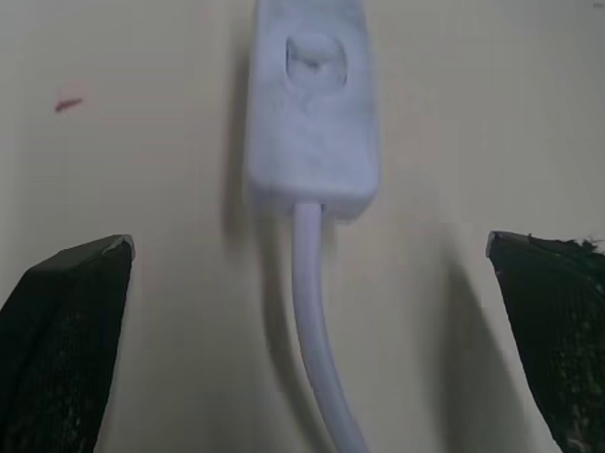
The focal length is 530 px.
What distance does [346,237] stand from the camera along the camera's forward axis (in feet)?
0.391

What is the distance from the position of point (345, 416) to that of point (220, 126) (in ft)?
0.244

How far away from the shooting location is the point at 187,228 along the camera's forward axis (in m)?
0.116

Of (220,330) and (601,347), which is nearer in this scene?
(601,347)

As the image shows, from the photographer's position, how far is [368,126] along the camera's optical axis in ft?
0.326

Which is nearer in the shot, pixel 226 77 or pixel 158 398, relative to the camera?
pixel 158 398

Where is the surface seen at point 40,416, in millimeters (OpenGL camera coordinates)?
(-32, -23, -63)

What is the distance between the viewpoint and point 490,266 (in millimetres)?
120

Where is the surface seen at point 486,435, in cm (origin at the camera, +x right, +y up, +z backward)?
(3.5, -4.0, -10.4)

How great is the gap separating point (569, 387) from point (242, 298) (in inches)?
2.40

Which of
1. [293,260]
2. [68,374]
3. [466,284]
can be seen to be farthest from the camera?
[466,284]

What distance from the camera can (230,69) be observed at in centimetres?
13.7

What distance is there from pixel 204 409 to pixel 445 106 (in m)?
0.094

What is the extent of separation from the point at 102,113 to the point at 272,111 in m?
0.054

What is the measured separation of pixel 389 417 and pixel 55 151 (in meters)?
0.096

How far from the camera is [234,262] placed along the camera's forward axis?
0.373 feet

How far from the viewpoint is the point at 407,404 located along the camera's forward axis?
0.104m

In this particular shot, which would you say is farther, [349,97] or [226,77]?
[226,77]

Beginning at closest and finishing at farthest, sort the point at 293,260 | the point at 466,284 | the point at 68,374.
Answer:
the point at 68,374
the point at 293,260
the point at 466,284

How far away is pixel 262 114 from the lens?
9.7cm

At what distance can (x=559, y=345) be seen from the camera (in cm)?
8.3

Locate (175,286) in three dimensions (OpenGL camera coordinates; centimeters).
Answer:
(-2.7, -1.3, -11.0)

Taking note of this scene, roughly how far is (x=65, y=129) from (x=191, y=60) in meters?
0.037
